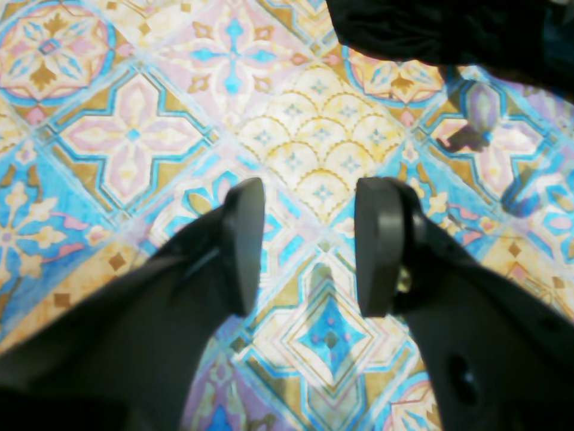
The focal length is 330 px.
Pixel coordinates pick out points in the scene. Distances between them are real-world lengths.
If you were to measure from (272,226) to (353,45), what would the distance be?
153 millimetres

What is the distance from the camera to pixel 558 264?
194 mm

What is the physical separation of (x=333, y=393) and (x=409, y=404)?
4.3cm

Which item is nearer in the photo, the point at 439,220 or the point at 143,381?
the point at 143,381

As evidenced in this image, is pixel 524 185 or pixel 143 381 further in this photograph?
pixel 524 185

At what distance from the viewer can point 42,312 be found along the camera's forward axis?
0.192 m

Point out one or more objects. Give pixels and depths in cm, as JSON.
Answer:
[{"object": "t-shirt", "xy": [530, 47], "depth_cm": 21.6}]

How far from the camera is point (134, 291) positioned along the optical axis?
2.74 inches

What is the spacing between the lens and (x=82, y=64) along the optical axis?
23.9 cm

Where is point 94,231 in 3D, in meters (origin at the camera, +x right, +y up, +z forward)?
(-0.113, -0.009, 0.204)

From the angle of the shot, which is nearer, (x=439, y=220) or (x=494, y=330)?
(x=494, y=330)

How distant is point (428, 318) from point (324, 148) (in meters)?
0.155

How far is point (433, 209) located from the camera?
0.206 meters

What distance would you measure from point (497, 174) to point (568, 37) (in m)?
0.114

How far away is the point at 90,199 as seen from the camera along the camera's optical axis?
0.210 meters

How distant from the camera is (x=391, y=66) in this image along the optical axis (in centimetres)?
23.7

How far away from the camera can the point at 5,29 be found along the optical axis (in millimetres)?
250

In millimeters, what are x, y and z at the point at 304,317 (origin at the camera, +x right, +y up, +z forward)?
(11, -59, 189)
